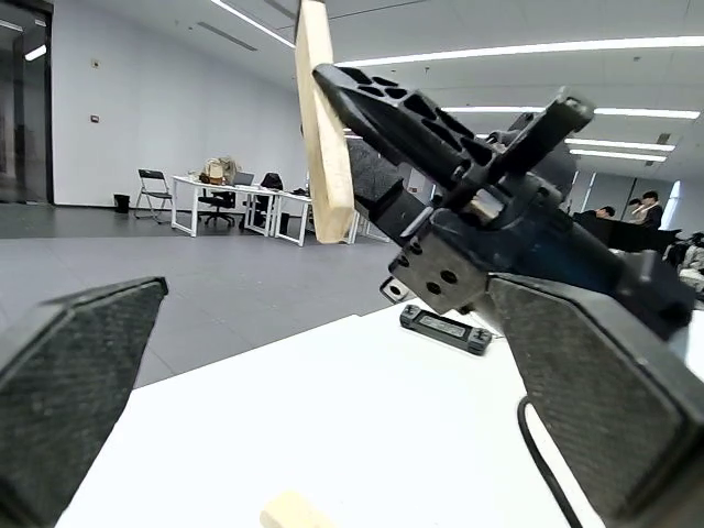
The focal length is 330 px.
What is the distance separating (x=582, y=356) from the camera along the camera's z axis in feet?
0.234

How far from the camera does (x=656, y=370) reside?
60mm

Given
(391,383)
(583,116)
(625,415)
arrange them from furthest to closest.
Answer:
(391,383) → (583,116) → (625,415)

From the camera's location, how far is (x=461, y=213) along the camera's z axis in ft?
0.498

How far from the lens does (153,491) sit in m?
0.325

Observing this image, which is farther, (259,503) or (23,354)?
(259,503)

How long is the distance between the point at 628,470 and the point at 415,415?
18.35 inches

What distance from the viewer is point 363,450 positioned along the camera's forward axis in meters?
0.415

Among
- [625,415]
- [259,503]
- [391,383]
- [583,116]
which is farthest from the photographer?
[391,383]

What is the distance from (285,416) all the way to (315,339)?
8.80 inches

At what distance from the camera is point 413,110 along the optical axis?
0.160 metres

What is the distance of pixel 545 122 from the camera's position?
0.429 ft

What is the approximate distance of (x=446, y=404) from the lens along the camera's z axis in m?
0.530

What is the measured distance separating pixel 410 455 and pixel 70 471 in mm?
417

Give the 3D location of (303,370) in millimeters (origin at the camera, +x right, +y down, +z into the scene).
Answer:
(-68, 161, 553)

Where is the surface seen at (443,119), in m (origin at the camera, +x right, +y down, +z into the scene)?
(0.049, -0.075, 0.162)

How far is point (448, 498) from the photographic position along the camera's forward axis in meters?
0.367

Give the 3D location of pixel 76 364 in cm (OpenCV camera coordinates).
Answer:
(-6.0, 2.1, 7.5)

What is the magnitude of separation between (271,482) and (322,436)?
88 mm

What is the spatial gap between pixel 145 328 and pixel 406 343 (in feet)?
2.182

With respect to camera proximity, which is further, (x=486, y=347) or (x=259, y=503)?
(x=486, y=347)

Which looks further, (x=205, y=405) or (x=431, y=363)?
(x=431, y=363)

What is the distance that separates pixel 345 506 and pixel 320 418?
127 millimetres
